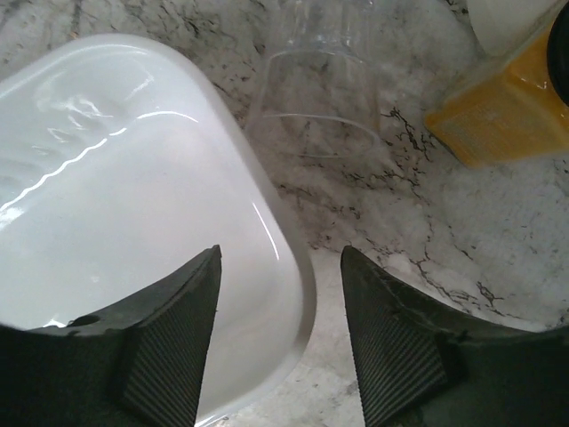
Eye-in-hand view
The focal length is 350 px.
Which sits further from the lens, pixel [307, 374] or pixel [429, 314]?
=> pixel [307, 374]
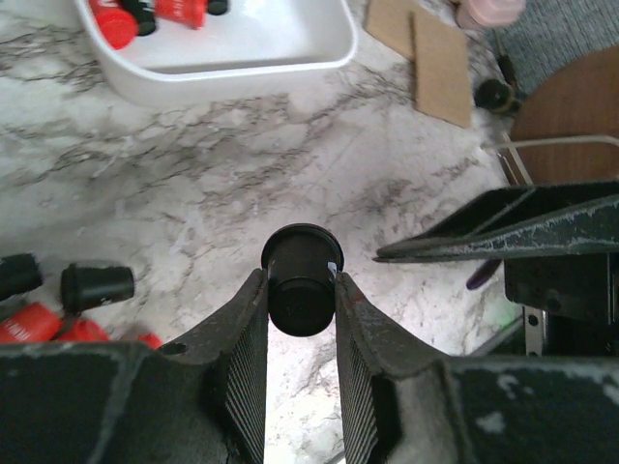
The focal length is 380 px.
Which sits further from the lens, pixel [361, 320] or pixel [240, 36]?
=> pixel [240, 36]
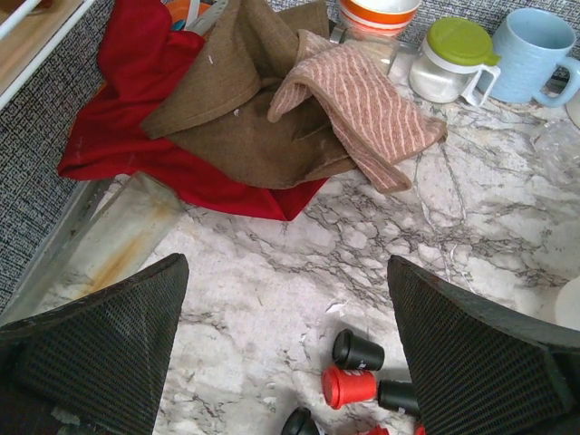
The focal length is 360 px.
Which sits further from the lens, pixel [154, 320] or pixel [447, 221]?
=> pixel [447, 221]
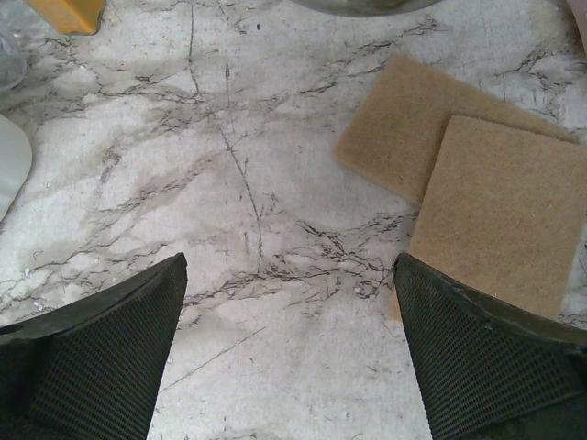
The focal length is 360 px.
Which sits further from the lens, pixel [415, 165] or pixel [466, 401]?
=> pixel [415, 165]
